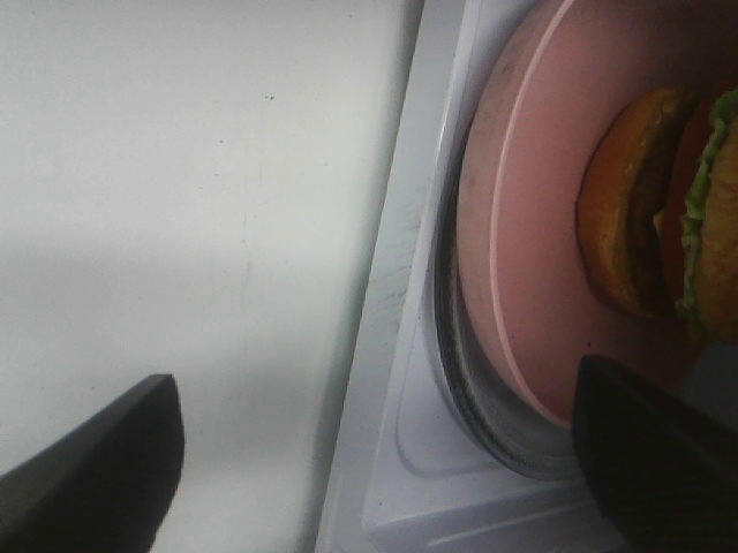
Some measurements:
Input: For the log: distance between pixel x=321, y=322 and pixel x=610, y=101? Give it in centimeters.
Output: 16.4cm
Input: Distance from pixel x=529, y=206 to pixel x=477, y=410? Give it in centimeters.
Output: 9.1cm
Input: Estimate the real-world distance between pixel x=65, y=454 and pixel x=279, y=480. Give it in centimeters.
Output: 20.2cm
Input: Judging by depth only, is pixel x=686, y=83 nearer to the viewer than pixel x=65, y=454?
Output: no
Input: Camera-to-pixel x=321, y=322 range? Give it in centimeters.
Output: 26.1cm
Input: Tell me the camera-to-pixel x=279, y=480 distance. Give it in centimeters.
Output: 26.5cm
